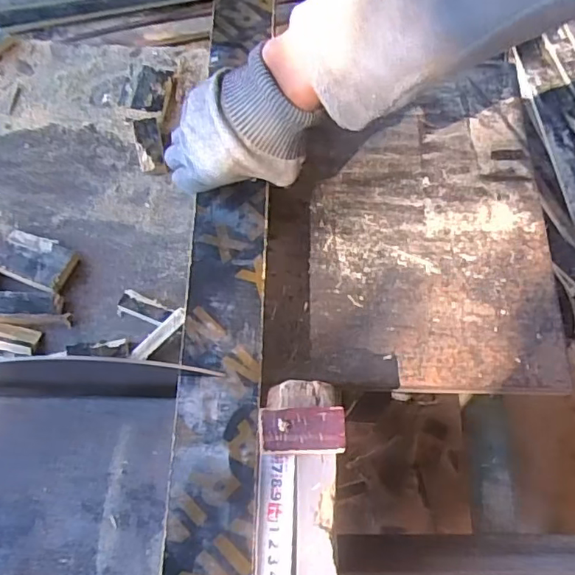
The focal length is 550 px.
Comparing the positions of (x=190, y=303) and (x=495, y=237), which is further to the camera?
(x=495, y=237)

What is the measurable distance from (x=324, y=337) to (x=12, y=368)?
0.26 m

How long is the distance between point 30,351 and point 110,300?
7.8 centimetres

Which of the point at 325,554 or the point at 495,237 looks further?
the point at 495,237

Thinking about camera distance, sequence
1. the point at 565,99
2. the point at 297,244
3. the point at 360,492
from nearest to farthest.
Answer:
1. the point at 297,244
2. the point at 360,492
3. the point at 565,99

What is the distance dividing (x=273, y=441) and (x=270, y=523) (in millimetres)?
55

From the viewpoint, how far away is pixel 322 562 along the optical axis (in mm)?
361

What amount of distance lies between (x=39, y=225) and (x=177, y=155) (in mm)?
152

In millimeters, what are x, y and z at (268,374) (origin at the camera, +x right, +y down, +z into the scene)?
(-16, 75, 469)

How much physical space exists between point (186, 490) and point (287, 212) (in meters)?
0.28

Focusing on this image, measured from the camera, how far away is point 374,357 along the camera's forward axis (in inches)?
19.17

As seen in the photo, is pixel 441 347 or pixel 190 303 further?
pixel 441 347

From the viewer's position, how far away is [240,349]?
1.423 feet

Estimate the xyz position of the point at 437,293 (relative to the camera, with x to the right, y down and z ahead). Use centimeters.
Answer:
(14.2, 0.6, 52.0)

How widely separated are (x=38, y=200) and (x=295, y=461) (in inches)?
13.86

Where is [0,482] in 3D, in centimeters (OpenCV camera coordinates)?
(-22.3, 15.2, 43.2)

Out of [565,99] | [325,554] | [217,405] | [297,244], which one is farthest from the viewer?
[565,99]

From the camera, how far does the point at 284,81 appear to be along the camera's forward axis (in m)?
0.43

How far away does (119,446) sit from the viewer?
17.54 inches

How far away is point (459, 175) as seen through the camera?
1.902 feet

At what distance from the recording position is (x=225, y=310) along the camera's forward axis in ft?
1.46

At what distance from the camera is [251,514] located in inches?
15.05

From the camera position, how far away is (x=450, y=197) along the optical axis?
568 mm
